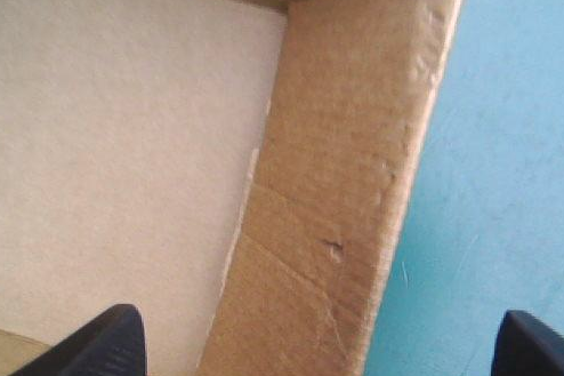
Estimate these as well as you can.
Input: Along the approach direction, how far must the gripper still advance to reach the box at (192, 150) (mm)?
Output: 143 mm.
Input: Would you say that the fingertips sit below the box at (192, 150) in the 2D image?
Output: Yes.
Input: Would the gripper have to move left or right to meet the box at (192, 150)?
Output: Left.
